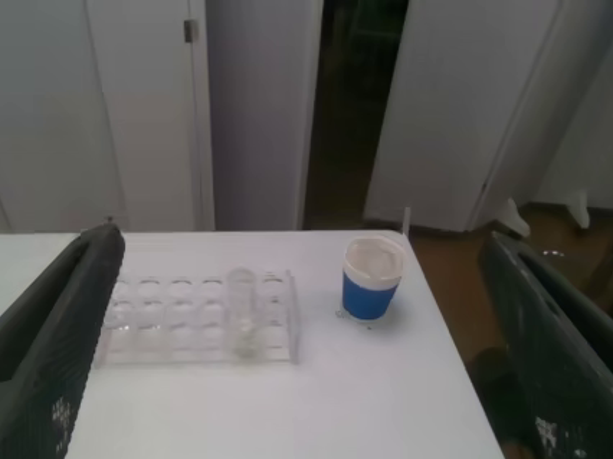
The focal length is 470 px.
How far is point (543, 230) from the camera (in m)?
1.85
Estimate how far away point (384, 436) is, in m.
0.49
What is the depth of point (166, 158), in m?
1.24
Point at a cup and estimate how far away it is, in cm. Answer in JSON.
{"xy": [374, 253], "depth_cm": 57.2}
